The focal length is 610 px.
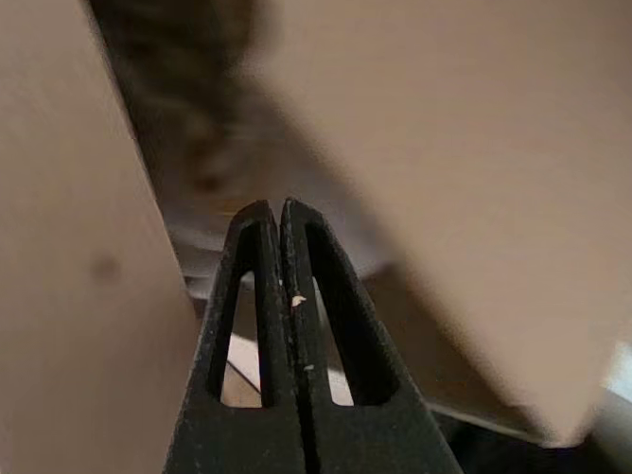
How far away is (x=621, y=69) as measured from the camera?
19.9 cm

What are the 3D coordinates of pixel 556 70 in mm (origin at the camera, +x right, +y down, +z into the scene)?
(67, -47, 185)

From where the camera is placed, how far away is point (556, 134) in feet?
0.60

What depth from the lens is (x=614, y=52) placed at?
198 millimetres

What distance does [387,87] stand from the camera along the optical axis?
0.15m

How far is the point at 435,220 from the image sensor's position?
0.512 ft

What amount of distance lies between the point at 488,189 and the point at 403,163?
0.03 m

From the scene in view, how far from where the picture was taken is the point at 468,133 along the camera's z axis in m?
0.17

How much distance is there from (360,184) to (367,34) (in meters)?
0.04

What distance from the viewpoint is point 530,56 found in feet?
0.59

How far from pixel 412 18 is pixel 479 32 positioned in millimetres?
22

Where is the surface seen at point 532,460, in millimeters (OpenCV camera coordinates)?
(147, 155, 448)

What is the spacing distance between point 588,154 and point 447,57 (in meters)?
0.06

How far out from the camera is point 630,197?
20.0cm

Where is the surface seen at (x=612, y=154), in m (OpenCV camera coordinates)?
(0.087, -0.025, 0.197)

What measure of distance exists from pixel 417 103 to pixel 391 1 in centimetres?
2.6

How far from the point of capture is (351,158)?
14.6cm

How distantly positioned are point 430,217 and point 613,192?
73mm
